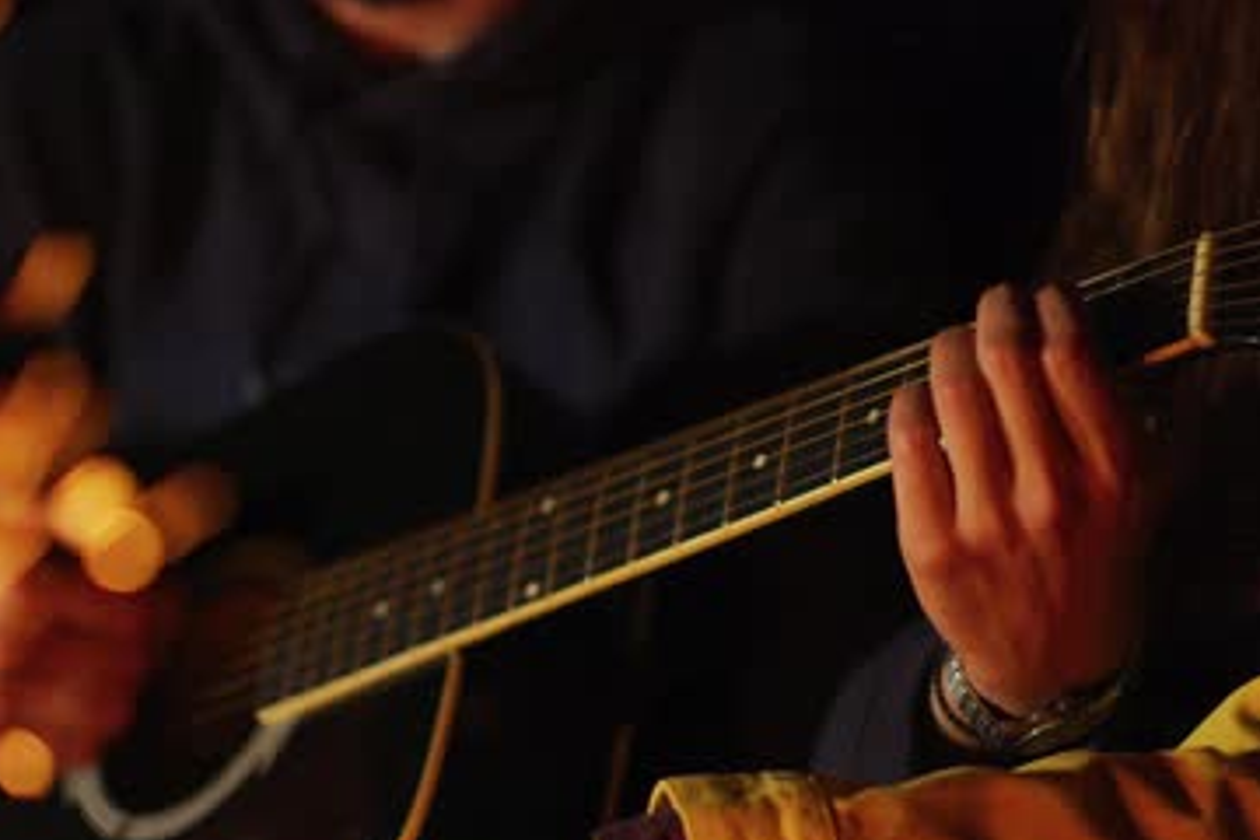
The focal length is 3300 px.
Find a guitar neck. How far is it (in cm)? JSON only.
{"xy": [635, 512], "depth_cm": 162.3}
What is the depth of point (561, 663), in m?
1.679
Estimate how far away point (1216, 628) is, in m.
1.508
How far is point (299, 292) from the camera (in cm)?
195.2
